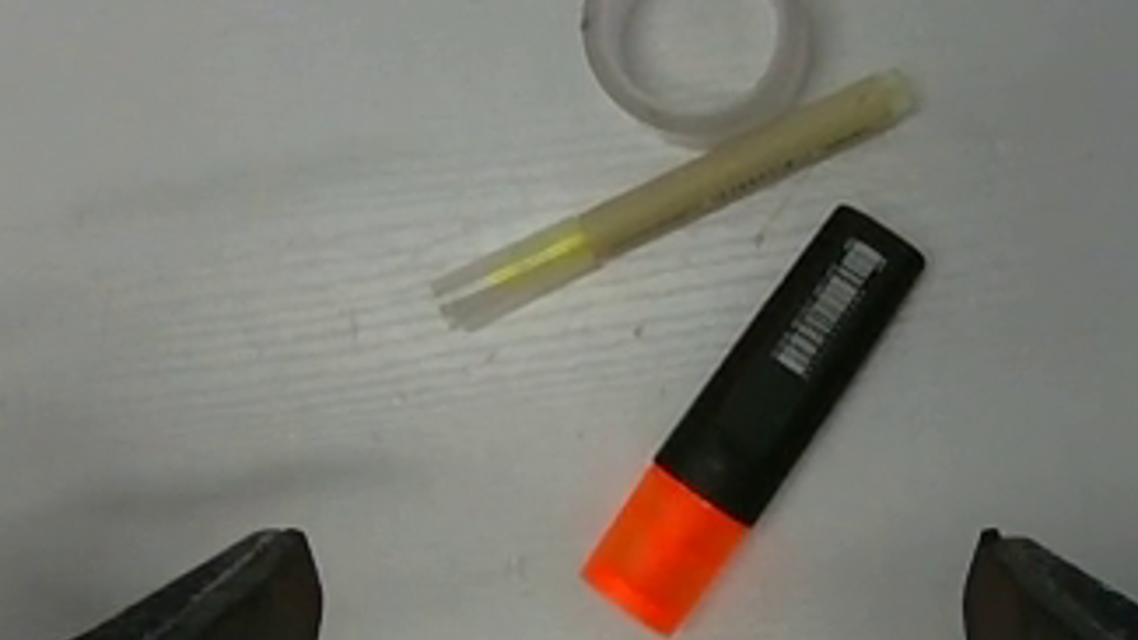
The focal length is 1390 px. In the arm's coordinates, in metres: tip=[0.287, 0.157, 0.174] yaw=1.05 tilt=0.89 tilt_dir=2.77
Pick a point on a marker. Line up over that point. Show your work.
Marker: pixel (740, 435)
Spot straight below the gripper: (773, 481)
Gap right in the picture: about -0.007 m
Gap up in the picture: about 0.010 m
Picture right, in the arm's axes = (cos(yaw), sin(yaw)) = (cos(1.05), sin(1.05)) = (0.498, 0.867)
Picture up, in the arm's axes = (-sin(yaw), cos(yaw)) = (-0.867, 0.498)
Move = gap right * picture right + gap up * picture up = -0.007 * (0.498, 0.867) + 0.010 * (-0.867, 0.498) = (-0.012, -0.001) m
Target = tip + move = (0.287, 0.157) + (-0.012, -0.001) = (0.275, 0.156) m
Distance to move = sqrt((-0.012)^2 + (-0.001)^2) = 0.012 m
Lined up to begin with (within 0.02 m)? 0.012 < 0.02, so yes
